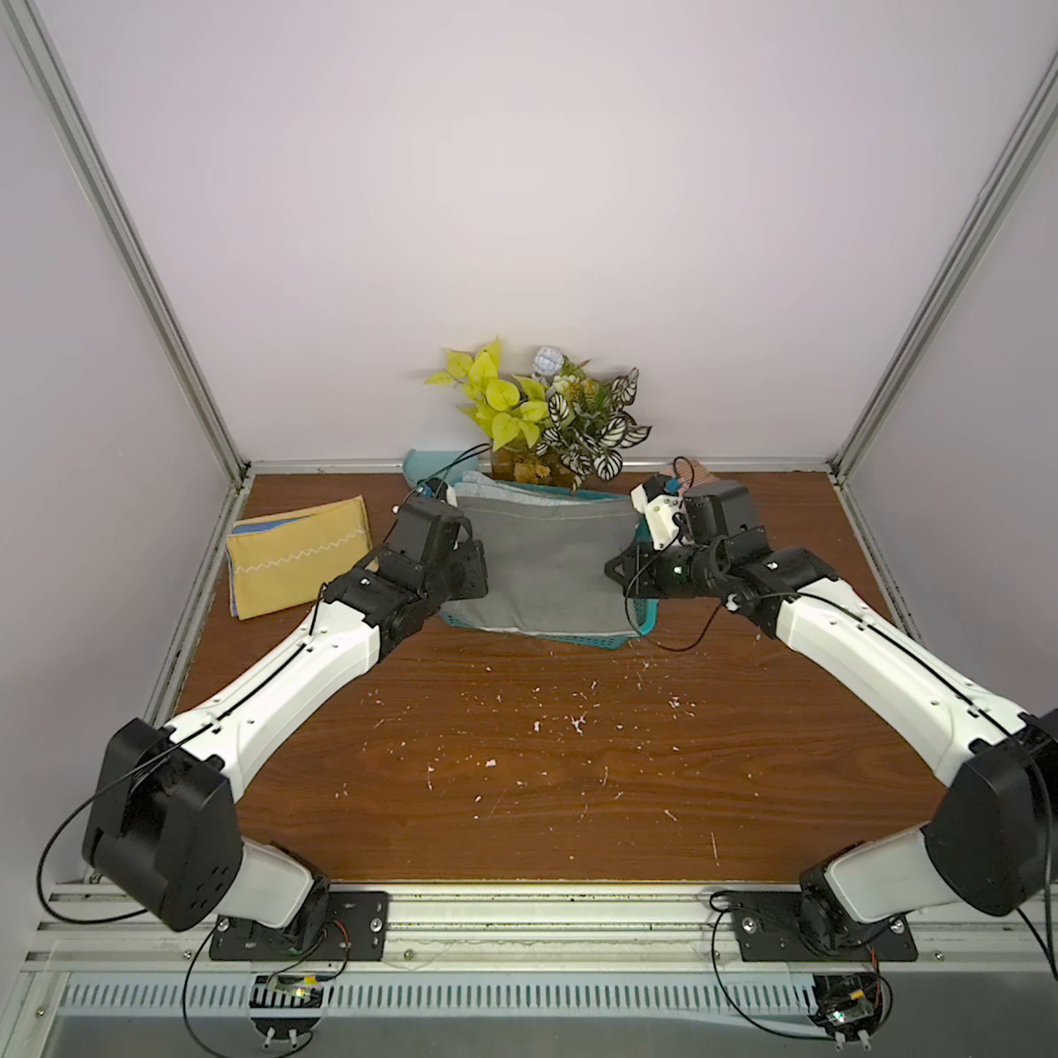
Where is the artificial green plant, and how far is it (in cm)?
(560, 423), 94.2 cm
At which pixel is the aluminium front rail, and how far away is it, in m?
(683, 925), 0.764 m
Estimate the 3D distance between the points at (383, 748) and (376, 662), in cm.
35.9
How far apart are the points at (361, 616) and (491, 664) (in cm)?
42.8
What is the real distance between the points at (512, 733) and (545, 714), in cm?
5.4
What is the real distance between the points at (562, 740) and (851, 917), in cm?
38.0
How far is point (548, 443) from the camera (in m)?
0.945
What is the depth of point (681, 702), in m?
0.932
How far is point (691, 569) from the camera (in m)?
0.689
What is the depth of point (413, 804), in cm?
84.7
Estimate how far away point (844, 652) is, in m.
0.525
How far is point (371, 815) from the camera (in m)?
0.834
